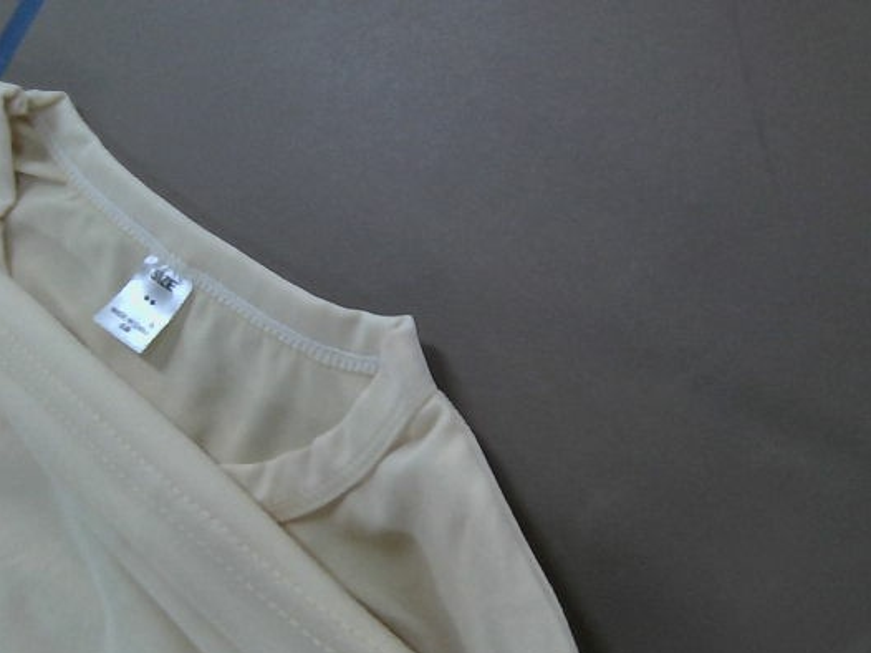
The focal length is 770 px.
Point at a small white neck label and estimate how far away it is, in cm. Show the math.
Pixel: (144, 305)
Edges: (115, 337), (175, 270)
Size in the image = √((175 - 115)² + (337 - 270)²) = 90 px
Real size ≈ 2.8 cm
Distance from the camera = focal length · real size / size in the image = 770 · 2.8 / 90 = 24.0 cm
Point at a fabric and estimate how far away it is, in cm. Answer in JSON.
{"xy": [226, 562], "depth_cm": 19.4}
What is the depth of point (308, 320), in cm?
21.2
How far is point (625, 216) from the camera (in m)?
0.189
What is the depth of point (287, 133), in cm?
22.4
